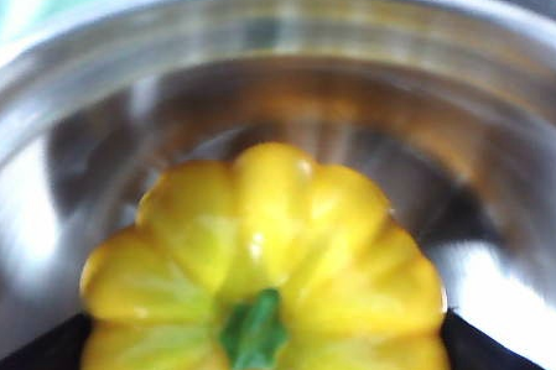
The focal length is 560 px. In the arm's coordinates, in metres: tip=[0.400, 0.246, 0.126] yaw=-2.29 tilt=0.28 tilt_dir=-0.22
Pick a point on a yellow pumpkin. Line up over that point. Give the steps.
Yellow pumpkin: at (265, 312)
Going straight down, the gripper lands at: (266, 331)
Error right in the image ≈ 0.002 m
Error up in the image ≈ 0.011 m
Image right, in the arm's axes = (cos(yaw), sin(yaw)) = (cos(-2.29), sin(-2.29)) = (-0.659, -0.752)
Image up, in the arm's axes = (-sin(yaw), cos(yaw)) = (0.752, -0.659)
Move = error right × image right + error up × image up = 0.002 × (-0.659, -0.752) + 0.011 × (0.752, -0.659) = (0.007, -0.009) m
New position = tip + move = (0.400, 0.246) + (0.007, -0.009) = (0.407, 0.237) m
Distance to move = √(0.007² + (-0.009)²) = 0.011 m
Lined up to begin with (within 0.02 m)? 0.011 < 0.02, so yes
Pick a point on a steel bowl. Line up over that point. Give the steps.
Steel bowl: at (265, 20)
Going straight down, the gripper lands at: (266, 331)
Error right in the image ≈ -0.002 m
Error up in the image ≈ 0.067 m
Image right, in the arm's axes = (cos(yaw), sin(yaw)) = (cos(-2.29), sin(-2.29)) = (-0.659, -0.752)
Image up, in the arm's axes = (-sin(yaw), cos(yaw)) = (0.752, -0.659)
Move = error right × image right + error up × image up = -0.002 × (-0.659, -0.752) + 0.067 × (0.752, -0.659) = (0.052, -0.043) m
New position = tip + move = (0.400, 0.246) + (0.052, -0.043) = (0.452, 0.203) m
Distance to move = √(0.052² + (-0.043)²) = 0.067 m
Lined up to begin with (within 0.02 m)? 0.067 ≥ 0.02, so no
